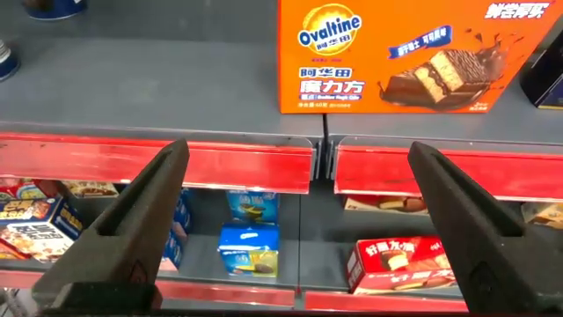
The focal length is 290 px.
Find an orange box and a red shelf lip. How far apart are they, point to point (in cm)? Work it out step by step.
Orange box: at (411, 55), depth ~ 20.0 cm
Red shelf lip: at (262, 167), depth ~ 23.1 cm
Offset in the image plane ~ 13.1 cm
Depth offset = 23.1 - 20.0 = 3.1 cm
Distance = sqrt(offset in the image plane**2 + depth offset**2) = sqrt(13.1**2 + 3.1**2) = 13.5 cm
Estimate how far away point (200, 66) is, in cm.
28.5
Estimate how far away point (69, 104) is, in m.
0.251
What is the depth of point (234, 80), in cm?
27.1
